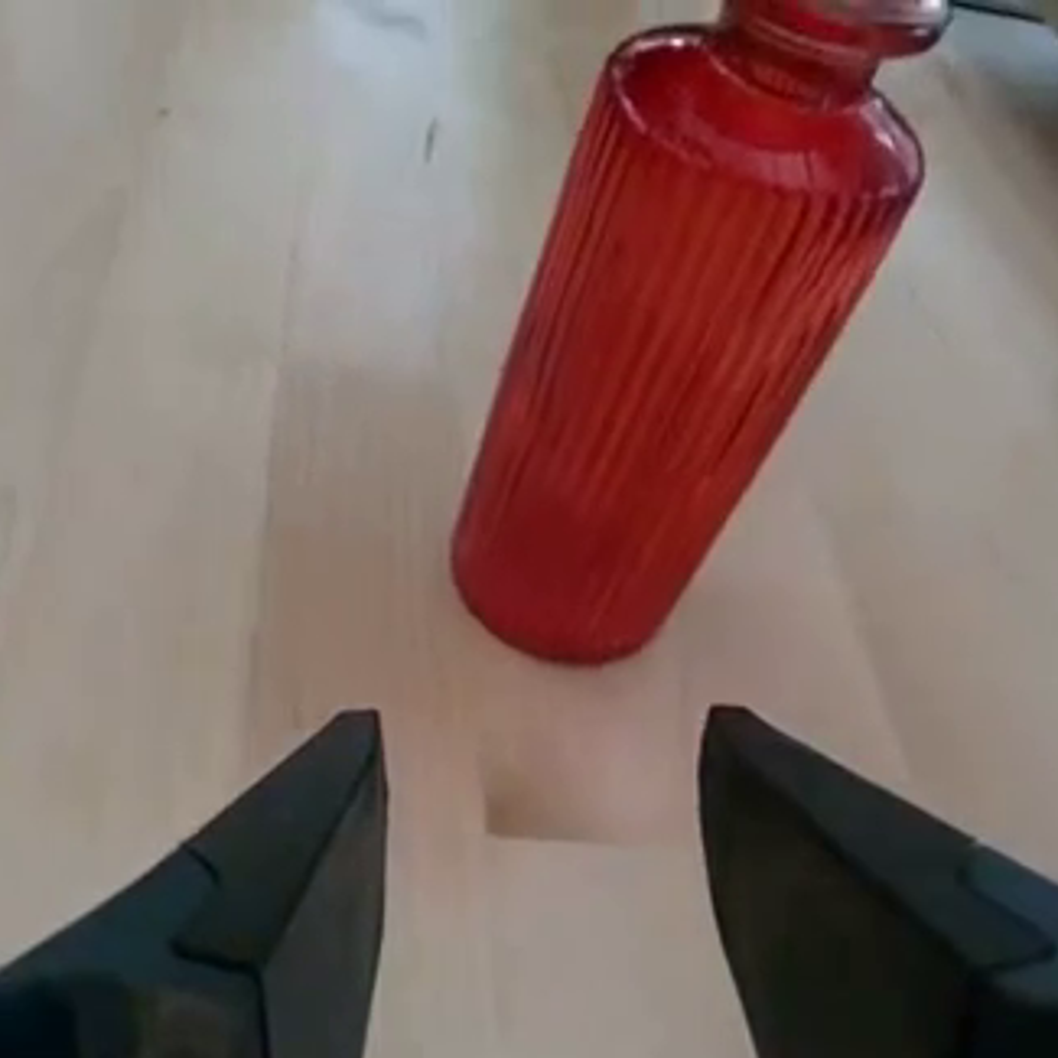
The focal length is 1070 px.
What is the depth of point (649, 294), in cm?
16.6
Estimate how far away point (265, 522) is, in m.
0.237
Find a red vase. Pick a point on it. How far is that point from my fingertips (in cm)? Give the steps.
Where the fingertips would meet: at (536, 772), depth ≈ 10.9 cm
Red vase: at (747, 164), depth ≈ 15.1 cm
Forward = object depth - fingertip depth = 15.1 - 10.9 = 4.2 cm
Right of the fingertips ≈ 3.4 cm
Down from the fingertips ≈ -7.9 cm
Straight-line distance = √(forward² + right² + down²) = √(4.2² + 3.4² + (-7.9)²) = 9.6 cm
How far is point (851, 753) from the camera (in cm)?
22.6
